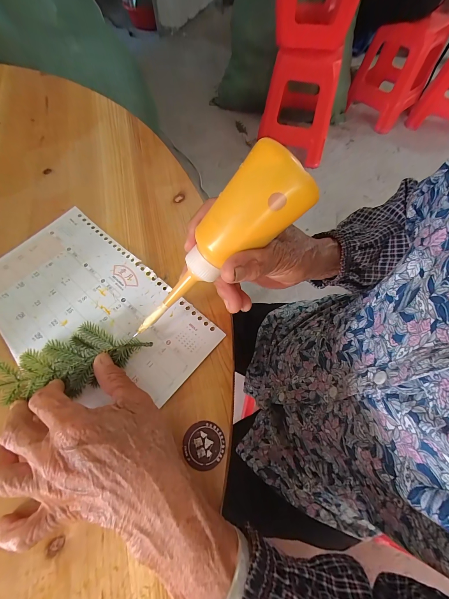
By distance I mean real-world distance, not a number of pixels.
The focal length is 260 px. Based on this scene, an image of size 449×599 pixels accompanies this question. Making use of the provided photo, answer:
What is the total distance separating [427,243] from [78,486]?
0.310 metres

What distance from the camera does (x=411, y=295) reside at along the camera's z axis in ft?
0.696

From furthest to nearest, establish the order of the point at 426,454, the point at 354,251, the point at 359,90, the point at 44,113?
the point at 359,90
the point at 44,113
the point at 354,251
the point at 426,454

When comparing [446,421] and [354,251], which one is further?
[354,251]

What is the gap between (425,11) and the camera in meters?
1.112

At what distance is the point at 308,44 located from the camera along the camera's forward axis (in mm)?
888

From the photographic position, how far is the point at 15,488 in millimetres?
174

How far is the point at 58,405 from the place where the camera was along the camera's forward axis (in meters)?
0.185

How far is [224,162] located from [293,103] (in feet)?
1.492

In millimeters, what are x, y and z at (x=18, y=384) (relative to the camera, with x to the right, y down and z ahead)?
(-178, 73, 228)

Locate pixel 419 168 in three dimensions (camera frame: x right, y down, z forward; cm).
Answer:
(96.8, -65.1, 125.2)

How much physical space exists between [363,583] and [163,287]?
269 mm

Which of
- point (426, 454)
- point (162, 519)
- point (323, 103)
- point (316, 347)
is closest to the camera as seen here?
point (162, 519)

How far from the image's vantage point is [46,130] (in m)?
0.385

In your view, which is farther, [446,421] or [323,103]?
[323,103]

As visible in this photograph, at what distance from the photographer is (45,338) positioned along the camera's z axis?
9.86 inches

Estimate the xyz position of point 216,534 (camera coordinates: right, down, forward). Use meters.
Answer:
(-0.005, 0.140, 0.159)

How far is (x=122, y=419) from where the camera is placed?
0.610ft

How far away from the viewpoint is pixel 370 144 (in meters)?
1.329

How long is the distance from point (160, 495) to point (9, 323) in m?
0.222

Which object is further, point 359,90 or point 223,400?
point 359,90

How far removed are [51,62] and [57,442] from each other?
1.317m

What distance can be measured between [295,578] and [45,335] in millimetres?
269
